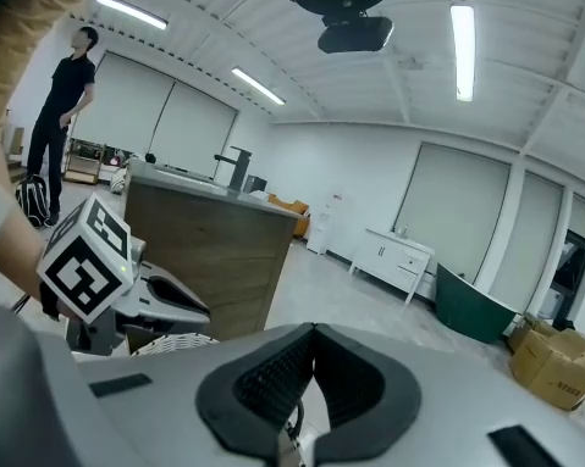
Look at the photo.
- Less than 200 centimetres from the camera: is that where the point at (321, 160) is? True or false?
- false
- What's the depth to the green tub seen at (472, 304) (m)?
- Close to 1.442 metres.
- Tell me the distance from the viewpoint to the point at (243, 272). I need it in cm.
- Its depth is about 52.9 centimetres.
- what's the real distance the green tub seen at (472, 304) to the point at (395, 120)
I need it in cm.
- Approximately 308.0 centimetres.
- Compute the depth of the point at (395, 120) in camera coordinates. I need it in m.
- I'd say 2.623 metres.
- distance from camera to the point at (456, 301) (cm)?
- I'd say 159.8 centimetres.
